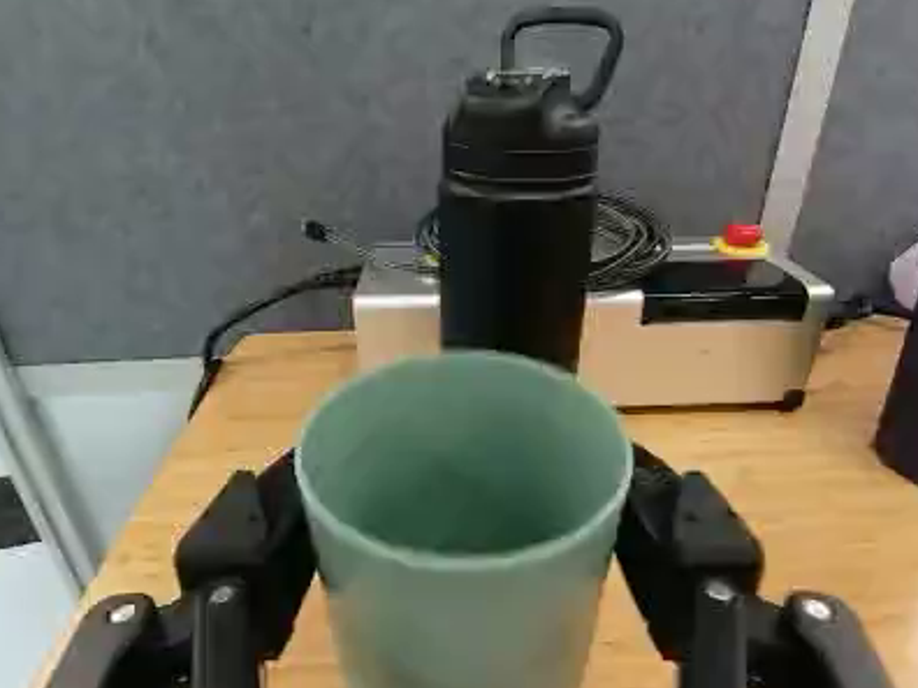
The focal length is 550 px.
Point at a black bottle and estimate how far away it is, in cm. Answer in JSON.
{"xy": [520, 130], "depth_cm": 21.5}
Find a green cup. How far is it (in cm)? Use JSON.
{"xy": [462, 473], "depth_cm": 18.8}
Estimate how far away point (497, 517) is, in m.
0.193
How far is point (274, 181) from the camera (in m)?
0.539
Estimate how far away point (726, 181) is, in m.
0.571
